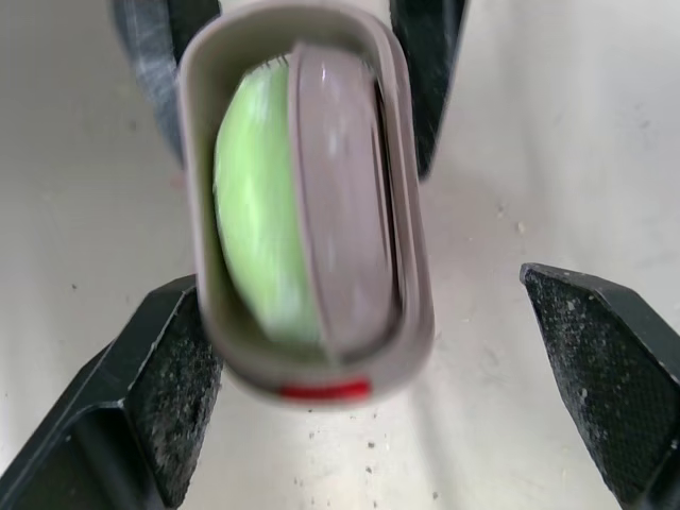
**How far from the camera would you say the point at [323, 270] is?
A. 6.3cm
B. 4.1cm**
A.

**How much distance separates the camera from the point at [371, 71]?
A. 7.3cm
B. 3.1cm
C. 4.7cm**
A.

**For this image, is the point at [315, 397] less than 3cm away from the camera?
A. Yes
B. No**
B.

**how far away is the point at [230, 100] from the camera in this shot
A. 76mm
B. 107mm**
A.

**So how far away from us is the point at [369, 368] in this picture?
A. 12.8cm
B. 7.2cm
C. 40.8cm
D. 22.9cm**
B.

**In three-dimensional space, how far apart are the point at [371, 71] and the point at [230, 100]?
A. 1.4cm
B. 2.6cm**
B.

